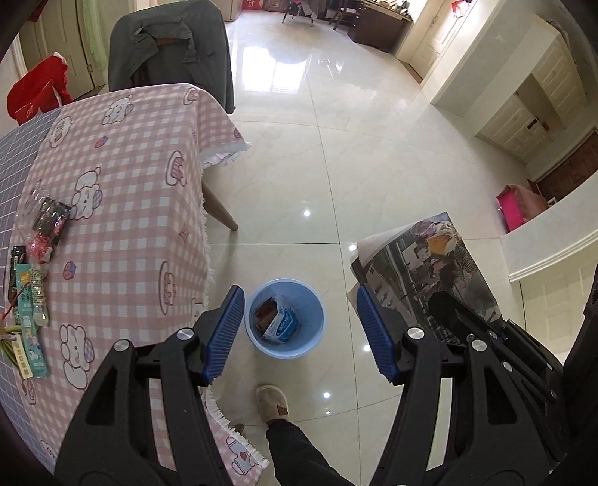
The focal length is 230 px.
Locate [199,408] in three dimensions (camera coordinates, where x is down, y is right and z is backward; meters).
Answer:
(0.049, -0.027, -0.044)

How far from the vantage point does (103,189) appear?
212 mm

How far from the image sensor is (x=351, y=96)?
65.09 inches

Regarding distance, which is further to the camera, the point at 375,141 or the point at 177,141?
the point at 375,141

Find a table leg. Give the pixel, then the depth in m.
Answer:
(221, 209), 0.719 m

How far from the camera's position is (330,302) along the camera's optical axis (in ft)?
3.089

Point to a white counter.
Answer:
(553,232)

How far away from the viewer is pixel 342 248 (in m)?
1.056

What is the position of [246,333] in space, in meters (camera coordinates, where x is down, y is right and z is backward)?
(0.399, -0.209, -0.818)

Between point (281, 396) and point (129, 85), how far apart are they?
145.7 centimetres

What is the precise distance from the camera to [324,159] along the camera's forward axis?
1261mm

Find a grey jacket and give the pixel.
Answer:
[172, 49]

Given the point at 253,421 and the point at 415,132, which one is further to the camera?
the point at 415,132

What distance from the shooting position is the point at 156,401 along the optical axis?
142 millimetres

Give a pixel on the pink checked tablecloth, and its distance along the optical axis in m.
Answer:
(123, 209), 0.211 m

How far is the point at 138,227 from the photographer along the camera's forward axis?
20.8cm

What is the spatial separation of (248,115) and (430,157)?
1.388 meters

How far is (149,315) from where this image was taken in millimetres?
178

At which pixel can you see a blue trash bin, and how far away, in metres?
(316, 299), 0.688 metres

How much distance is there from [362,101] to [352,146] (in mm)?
647

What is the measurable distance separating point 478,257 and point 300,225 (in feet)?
4.210

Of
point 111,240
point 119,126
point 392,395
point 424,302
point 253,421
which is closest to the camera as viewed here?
point 424,302
